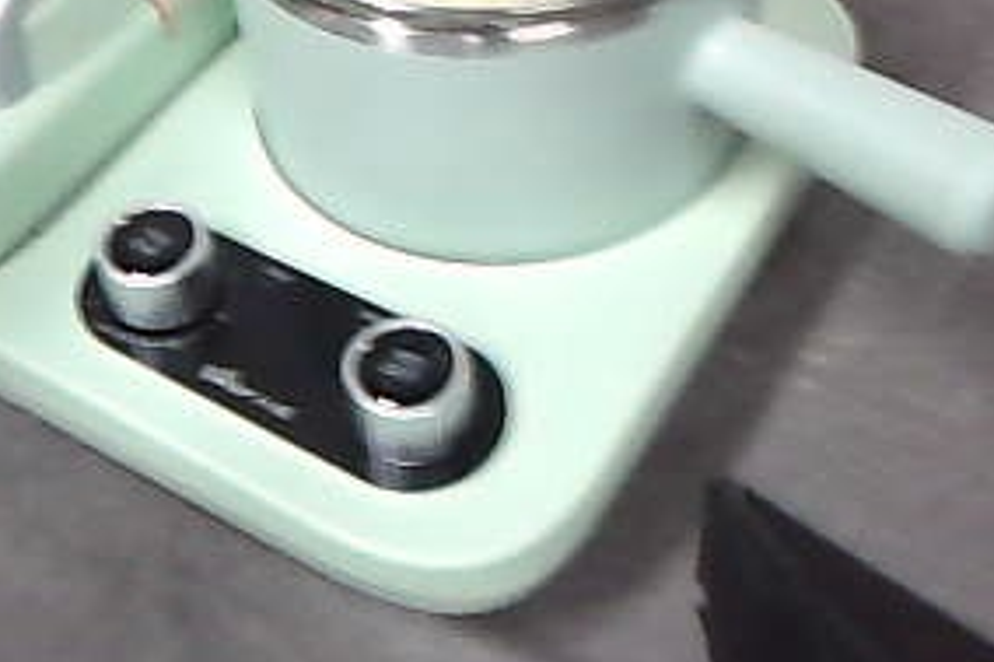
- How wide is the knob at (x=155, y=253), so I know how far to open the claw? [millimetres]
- Something like 33 mm.
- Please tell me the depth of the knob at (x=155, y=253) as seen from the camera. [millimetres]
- About 441 mm from the camera.
